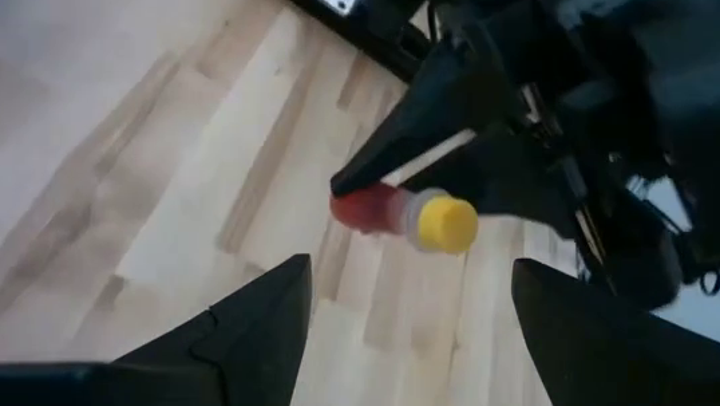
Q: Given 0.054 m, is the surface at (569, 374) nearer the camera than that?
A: No
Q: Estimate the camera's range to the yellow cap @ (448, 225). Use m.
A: 0.120
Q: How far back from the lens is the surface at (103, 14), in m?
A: 0.326
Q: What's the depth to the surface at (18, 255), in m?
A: 0.241
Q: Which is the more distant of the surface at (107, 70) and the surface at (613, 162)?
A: surface at (107, 70)
